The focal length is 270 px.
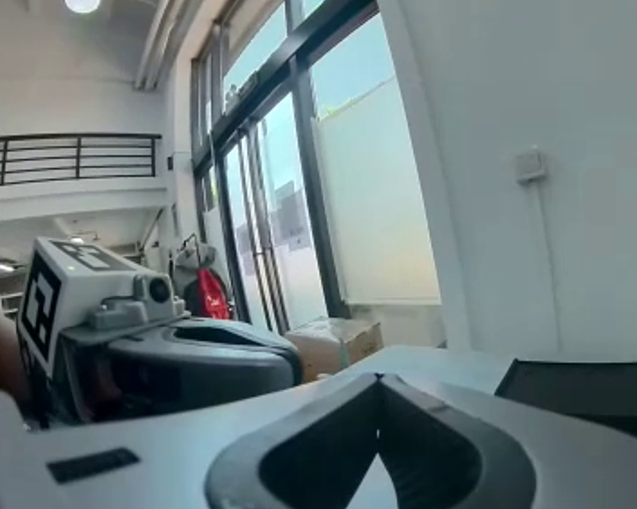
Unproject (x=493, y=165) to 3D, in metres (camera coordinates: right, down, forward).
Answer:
(0.521, -0.277, 0.690)

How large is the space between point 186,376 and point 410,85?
3.489 ft

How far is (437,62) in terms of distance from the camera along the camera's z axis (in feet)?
2.509

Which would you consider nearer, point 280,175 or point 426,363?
point 426,363

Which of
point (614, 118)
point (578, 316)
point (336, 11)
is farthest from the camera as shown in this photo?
point (336, 11)

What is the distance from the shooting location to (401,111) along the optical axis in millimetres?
1265

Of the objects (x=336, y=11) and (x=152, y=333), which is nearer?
(x=152, y=333)

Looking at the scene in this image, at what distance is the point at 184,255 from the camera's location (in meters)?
3.047

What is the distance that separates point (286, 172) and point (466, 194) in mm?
1630

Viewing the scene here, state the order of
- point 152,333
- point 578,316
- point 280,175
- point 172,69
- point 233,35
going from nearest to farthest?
point 152,333 < point 578,316 < point 280,175 < point 233,35 < point 172,69

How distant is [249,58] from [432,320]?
117.08 inches

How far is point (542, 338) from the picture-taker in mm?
633

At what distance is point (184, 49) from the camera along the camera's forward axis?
353.7cm

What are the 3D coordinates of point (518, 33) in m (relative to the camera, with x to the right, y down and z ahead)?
(0.565, -0.684, 0.535)

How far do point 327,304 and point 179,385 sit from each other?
1.790 m

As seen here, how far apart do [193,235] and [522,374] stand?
3315 mm

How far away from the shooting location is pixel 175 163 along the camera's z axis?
12.384 ft

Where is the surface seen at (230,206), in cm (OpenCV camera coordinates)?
(-100.9, -53.2, 310.1)

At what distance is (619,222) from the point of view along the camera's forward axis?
0.432 metres

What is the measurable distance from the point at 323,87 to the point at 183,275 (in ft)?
7.907

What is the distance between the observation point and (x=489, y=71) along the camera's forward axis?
63.7 centimetres

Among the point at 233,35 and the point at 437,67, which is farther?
the point at 233,35

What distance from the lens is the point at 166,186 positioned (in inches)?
169.32
